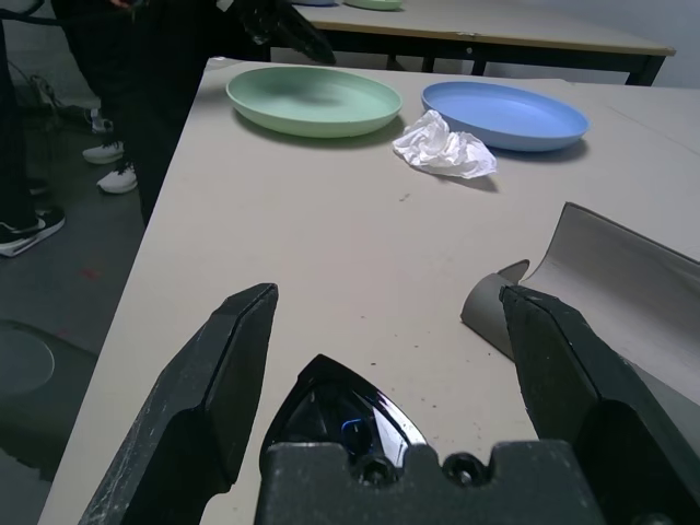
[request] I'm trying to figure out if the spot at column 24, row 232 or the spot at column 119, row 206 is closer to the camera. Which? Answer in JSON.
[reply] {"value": "spot at column 24, row 232"}
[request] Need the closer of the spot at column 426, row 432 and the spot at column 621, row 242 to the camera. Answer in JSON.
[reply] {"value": "spot at column 426, row 432"}
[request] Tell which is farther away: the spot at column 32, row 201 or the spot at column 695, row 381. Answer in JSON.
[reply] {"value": "spot at column 32, row 201"}
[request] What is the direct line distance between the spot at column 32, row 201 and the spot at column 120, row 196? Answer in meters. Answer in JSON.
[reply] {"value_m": 0.29}
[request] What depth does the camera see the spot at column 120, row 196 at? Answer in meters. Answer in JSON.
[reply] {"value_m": 1.59}
